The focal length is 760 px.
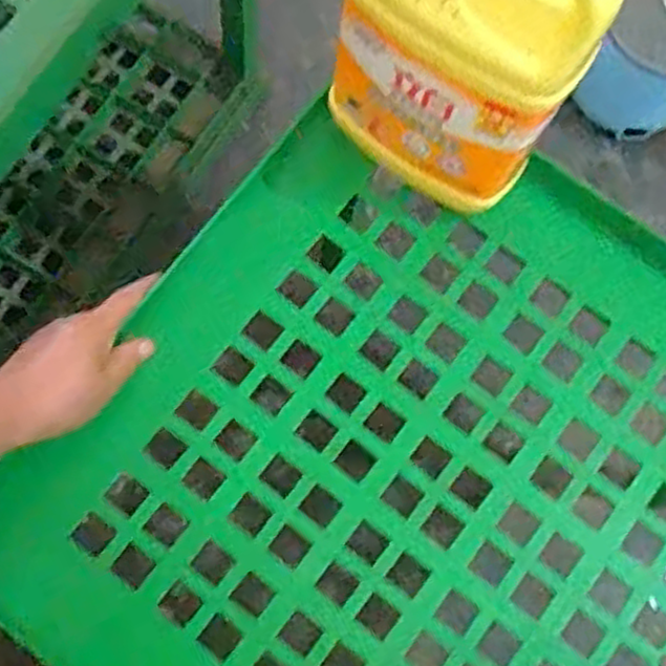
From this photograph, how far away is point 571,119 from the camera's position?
97.4 centimetres

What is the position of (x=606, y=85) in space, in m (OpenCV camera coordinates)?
(0.310, -0.277, 0.926)

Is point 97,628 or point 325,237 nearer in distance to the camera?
point 97,628

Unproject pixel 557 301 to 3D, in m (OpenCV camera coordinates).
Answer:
(0.165, -0.020, 0.583)

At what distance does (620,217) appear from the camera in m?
0.606

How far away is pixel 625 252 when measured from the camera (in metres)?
0.598

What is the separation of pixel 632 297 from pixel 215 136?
21.51 inches

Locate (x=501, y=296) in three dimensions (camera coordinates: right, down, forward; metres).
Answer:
(0.124, -0.024, 0.581)

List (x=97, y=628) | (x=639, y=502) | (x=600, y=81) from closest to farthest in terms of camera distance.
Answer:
1. (x=97, y=628)
2. (x=639, y=502)
3. (x=600, y=81)

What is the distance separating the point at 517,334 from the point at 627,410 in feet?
0.315

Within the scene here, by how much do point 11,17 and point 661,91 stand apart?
2.293 feet

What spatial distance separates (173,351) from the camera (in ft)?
1.752

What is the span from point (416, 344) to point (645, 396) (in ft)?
0.557

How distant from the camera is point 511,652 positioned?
500 mm

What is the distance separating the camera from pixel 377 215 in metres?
0.586

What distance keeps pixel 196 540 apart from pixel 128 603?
0.201ft

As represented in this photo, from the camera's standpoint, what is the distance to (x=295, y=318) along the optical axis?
1.838ft

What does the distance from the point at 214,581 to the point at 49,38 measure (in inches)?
16.50

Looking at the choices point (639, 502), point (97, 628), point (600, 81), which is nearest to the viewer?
point (97, 628)

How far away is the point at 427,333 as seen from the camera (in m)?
0.572

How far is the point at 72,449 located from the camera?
0.506 metres

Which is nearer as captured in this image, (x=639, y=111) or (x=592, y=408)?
(x=592, y=408)

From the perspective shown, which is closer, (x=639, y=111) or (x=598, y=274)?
(x=598, y=274)
